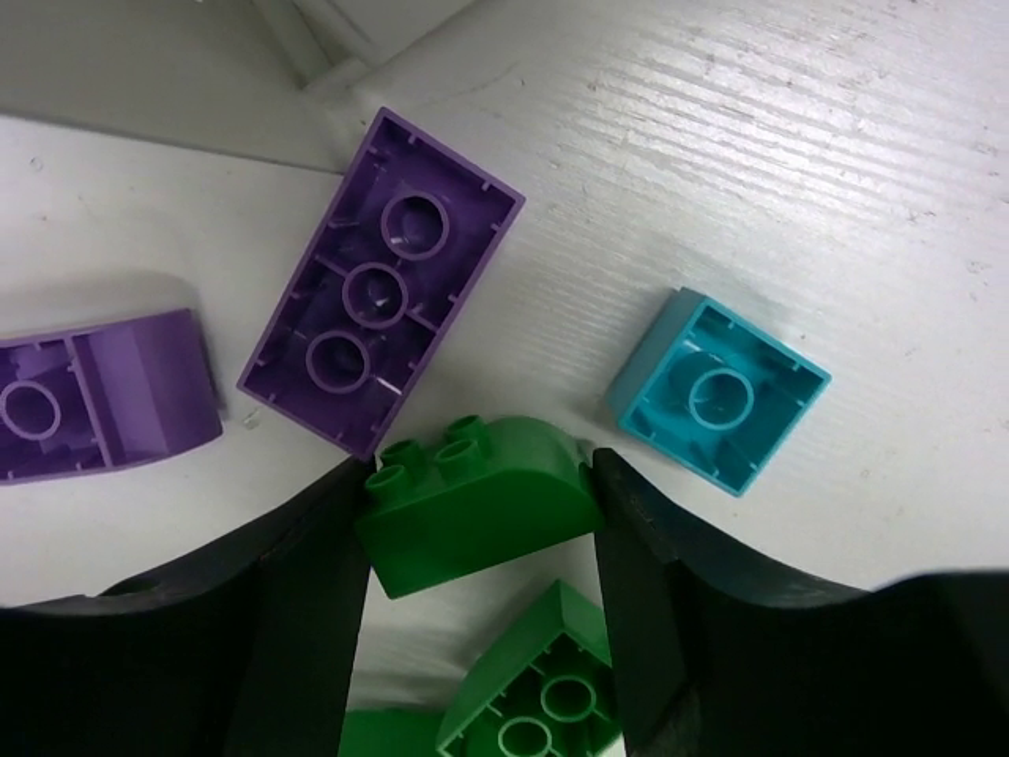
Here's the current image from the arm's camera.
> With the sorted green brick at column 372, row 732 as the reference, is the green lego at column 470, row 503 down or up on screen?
Up.
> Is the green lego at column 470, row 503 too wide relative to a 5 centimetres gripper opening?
Nope.
